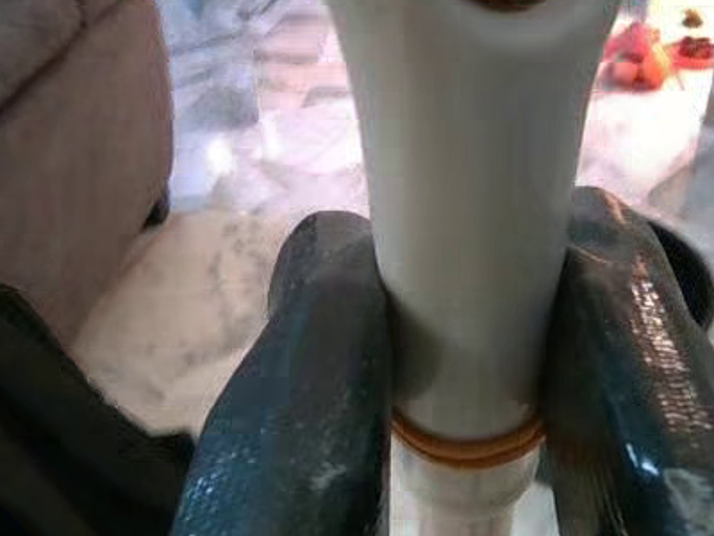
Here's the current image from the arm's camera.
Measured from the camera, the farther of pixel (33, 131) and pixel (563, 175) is pixel (33, 131).
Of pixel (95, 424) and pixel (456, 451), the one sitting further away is pixel (95, 424).
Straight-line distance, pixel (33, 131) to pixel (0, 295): 21 cm.
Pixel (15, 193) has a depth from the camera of 91 cm.
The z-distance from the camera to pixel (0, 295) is 86 cm.
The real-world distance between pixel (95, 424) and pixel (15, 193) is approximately 29 cm.
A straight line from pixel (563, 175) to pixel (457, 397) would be 3 cm long.
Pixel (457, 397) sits 9 cm from the camera.
